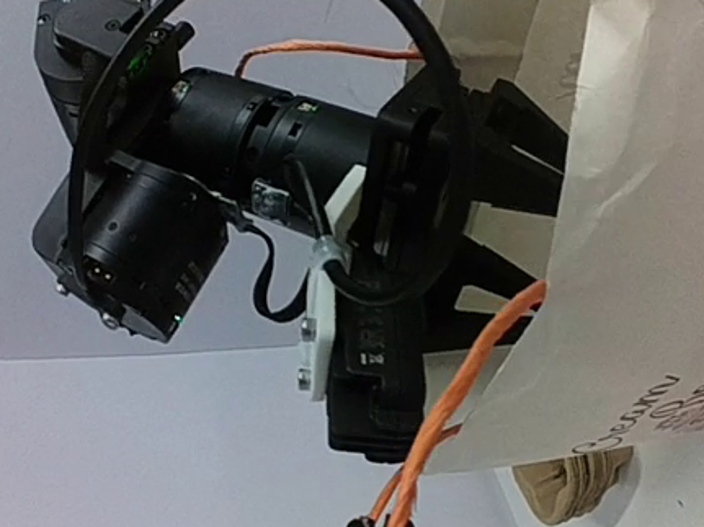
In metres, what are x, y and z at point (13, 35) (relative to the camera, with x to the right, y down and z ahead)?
(-0.463, -0.306, 0.617)

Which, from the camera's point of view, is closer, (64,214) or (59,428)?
(64,214)

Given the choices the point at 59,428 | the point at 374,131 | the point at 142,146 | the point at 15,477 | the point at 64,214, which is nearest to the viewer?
the point at 374,131

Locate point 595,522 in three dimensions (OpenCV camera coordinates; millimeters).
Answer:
(258, 281, 514)

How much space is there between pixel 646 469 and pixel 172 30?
0.504m

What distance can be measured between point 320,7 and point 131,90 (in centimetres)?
53.5

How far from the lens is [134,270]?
0.190m

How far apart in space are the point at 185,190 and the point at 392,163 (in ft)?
0.266

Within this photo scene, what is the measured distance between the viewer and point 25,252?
80.3 cm

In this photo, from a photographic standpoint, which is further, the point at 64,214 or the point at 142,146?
the point at 142,146

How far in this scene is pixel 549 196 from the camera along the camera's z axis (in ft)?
0.576

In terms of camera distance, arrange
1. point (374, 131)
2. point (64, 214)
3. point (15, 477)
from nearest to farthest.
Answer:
point (374, 131) < point (64, 214) < point (15, 477)

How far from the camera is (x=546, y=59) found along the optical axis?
21.9 centimetres

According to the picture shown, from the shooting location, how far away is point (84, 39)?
0.208 meters

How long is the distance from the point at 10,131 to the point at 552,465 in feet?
2.695

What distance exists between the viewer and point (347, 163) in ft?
0.670

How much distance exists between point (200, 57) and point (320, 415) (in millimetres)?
576

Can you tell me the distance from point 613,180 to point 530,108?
11.3 cm

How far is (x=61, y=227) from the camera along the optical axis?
0.651ft

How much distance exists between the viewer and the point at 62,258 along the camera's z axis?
0.190 m

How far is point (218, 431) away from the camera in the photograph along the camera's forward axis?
84.5cm

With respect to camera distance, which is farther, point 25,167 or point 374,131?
point 25,167

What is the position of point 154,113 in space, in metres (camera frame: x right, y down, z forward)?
(-0.088, -0.066, 0.230)
